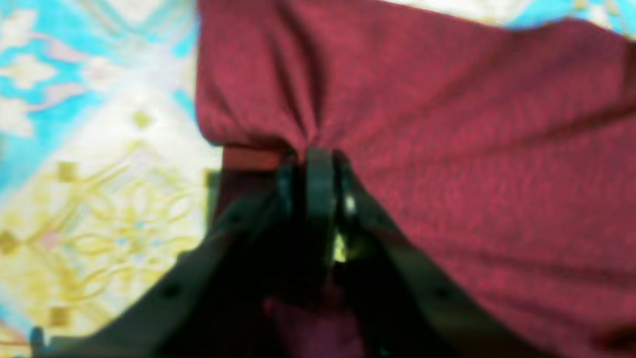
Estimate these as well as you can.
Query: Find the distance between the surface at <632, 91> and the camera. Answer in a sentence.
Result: The surface at <632, 91> has a depth from the camera of 12 cm.
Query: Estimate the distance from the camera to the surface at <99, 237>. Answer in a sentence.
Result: The estimated depth of the surface at <99, 237> from the camera is 11 cm.
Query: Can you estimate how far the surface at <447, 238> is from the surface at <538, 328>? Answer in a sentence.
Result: The actual distance between the surface at <538, 328> and the surface at <447, 238> is close to 5 cm.
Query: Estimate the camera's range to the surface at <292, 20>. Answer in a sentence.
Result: From where the picture was taken, the surface at <292, 20> is about 12 cm away.
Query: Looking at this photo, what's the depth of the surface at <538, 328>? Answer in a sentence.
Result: The distance from the camera to the surface at <538, 328> is 12 cm.
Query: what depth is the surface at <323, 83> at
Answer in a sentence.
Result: From the look of it, the surface at <323, 83> is 11 cm from the camera.
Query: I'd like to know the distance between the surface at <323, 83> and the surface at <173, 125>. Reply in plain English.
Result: Straight-line distance, the surface at <323, 83> to the surface at <173, 125>: 6 cm.
